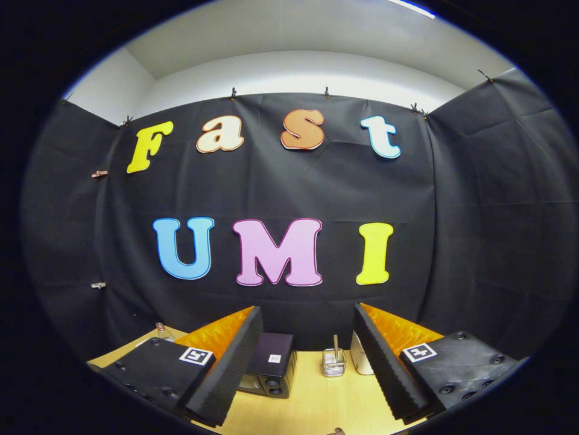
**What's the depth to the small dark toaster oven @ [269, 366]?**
Maybe 35.4 centimetres.

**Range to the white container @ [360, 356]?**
It's roughly 44.9 centimetres from the lens.

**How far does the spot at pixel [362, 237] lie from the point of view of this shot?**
Roughly 82.3 centimetres from the viewpoint.

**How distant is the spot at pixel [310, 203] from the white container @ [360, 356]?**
Estimated: 70.9 centimetres.

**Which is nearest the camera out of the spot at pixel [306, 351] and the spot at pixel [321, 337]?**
That would be the spot at pixel [306, 351].

